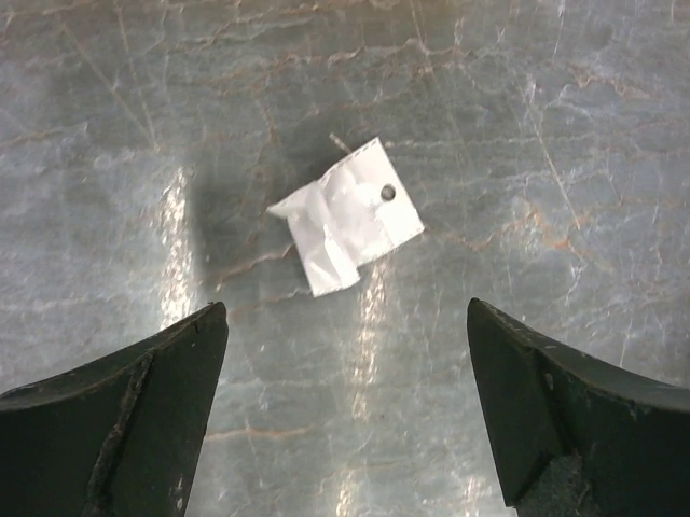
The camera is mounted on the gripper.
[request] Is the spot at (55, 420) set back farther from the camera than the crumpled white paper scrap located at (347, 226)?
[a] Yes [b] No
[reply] b
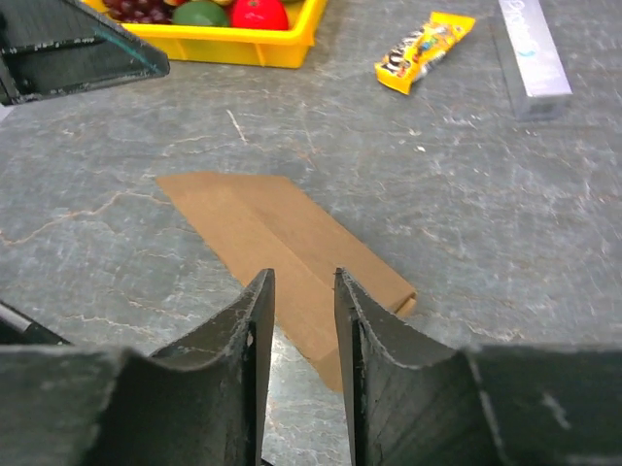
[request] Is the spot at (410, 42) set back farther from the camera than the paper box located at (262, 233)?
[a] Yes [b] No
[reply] a
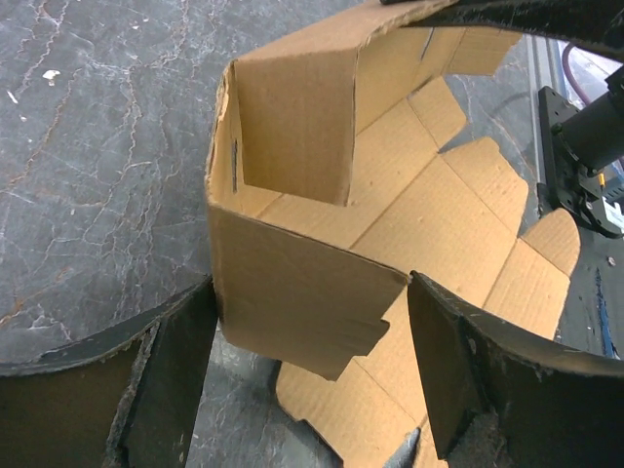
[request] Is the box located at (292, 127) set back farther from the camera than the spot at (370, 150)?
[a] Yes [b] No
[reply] b
